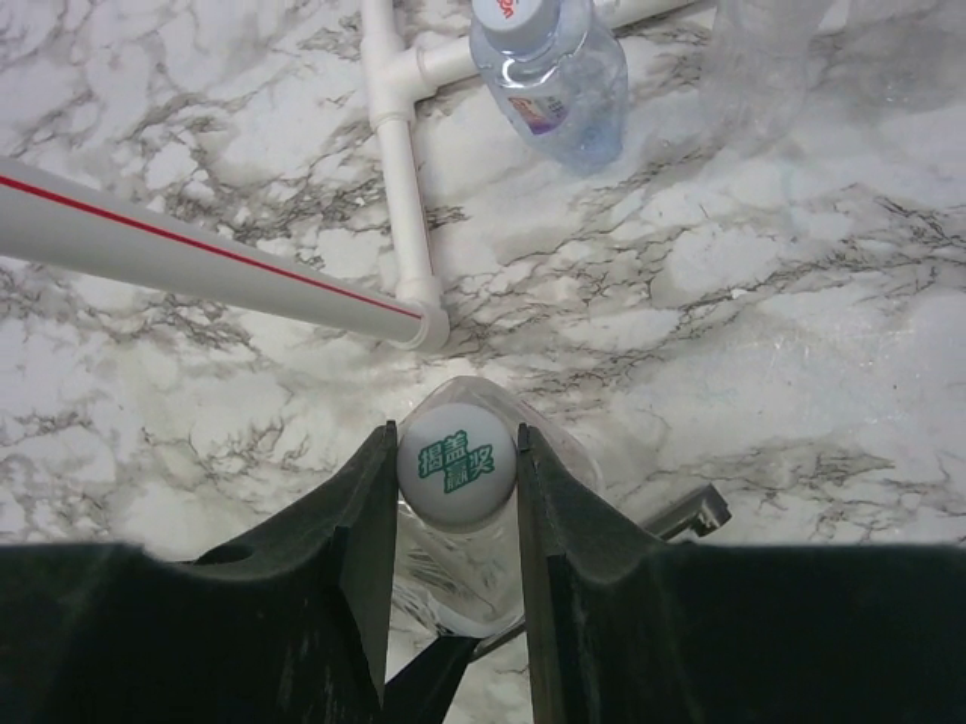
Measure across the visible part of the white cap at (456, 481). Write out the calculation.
Real span ≈ 2.9 cm
Endpoints: (456, 403), (456, 530)
Apparent span = 530 - 403 = 127 px
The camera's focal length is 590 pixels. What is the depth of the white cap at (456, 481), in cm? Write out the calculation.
Distance = focal length × real span / apparent span = 590 × 2.9 / 127 = 13.5 cm
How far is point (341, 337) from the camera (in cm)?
45.4
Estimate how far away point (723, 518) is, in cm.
34.2
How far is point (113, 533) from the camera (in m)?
0.517
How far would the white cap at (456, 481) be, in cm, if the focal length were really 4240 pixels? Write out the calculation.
Distance = focal length × real span / apparent span = 4240 × 2.9 / 127 = 96.8 cm
